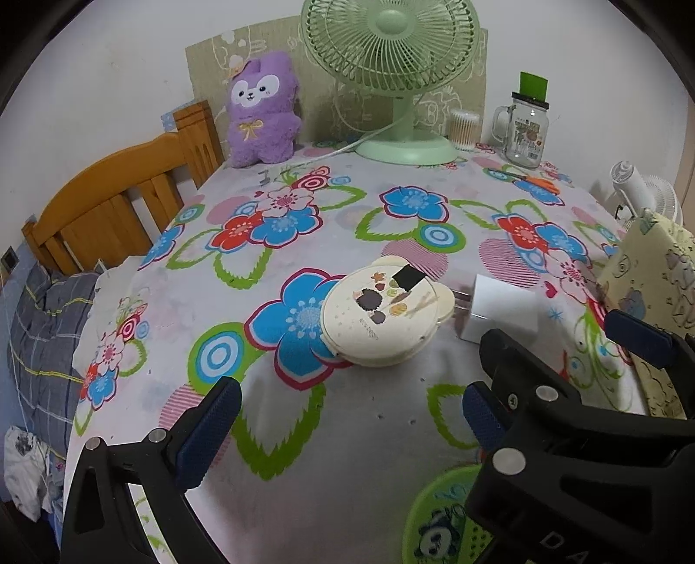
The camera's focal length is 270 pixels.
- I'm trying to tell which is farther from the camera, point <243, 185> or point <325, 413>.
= point <243, 185>
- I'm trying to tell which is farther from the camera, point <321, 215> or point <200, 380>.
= point <321, 215>
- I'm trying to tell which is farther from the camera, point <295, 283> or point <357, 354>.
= point <295, 283>
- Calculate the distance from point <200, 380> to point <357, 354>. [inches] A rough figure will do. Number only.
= 4
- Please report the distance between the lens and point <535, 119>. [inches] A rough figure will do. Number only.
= 11
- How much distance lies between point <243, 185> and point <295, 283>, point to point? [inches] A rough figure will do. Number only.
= 9
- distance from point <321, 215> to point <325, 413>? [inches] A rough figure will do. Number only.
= 8
